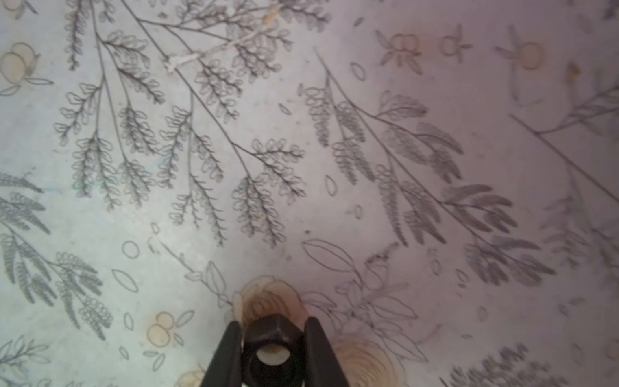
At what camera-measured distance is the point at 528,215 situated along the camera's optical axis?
4.29 inches

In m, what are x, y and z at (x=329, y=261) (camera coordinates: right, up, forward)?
(0.006, -0.023, 0.103)

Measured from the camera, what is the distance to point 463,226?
107 millimetres

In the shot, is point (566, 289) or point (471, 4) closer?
point (471, 4)

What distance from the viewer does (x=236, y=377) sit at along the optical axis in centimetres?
7.5

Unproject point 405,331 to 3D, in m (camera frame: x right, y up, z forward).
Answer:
(0.035, -0.048, 0.111)

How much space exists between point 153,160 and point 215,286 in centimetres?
4.8

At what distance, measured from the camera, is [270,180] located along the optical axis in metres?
0.096

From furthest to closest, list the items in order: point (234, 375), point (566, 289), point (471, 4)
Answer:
point (566, 289) → point (471, 4) → point (234, 375)

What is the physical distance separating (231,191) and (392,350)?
0.082 metres

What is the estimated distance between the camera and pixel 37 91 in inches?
3.18

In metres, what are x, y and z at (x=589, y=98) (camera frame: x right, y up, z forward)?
(0.093, 0.030, 0.105)

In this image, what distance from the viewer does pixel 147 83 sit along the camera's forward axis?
0.280ft

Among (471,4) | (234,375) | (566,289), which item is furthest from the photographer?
(566,289)

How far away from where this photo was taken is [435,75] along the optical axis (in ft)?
0.319

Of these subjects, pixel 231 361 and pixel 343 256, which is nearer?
pixel 231 361

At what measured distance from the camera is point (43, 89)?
0.081m

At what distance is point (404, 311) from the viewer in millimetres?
109

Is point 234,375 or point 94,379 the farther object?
point 94,379

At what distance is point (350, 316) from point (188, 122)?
3.47 inches

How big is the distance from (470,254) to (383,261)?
0.031m

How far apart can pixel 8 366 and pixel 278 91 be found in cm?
14.1

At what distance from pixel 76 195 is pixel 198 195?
0.143ft
